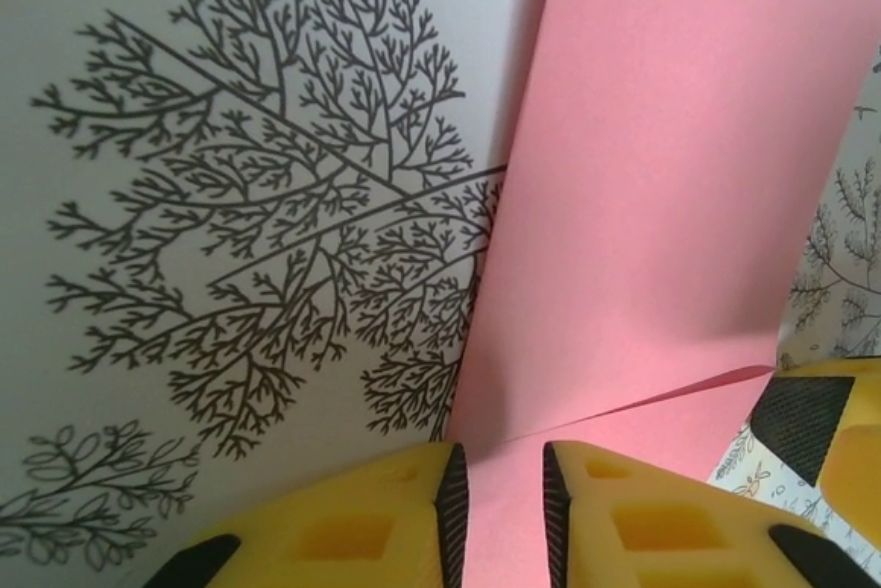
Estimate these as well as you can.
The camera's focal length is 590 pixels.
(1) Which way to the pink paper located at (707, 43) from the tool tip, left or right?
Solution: right
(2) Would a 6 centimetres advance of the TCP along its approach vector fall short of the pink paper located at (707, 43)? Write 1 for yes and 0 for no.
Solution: 0
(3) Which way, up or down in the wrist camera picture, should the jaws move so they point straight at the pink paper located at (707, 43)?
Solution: up
